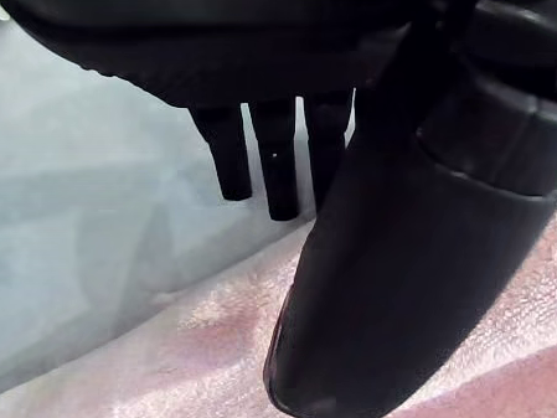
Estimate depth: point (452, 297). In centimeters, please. It's 5.3 centimeters away.
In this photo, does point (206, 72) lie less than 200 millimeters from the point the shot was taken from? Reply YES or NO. YES
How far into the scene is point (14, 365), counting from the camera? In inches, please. Estimated at 10.4 inches.
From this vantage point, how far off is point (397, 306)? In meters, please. 0.056 meters from the camera.
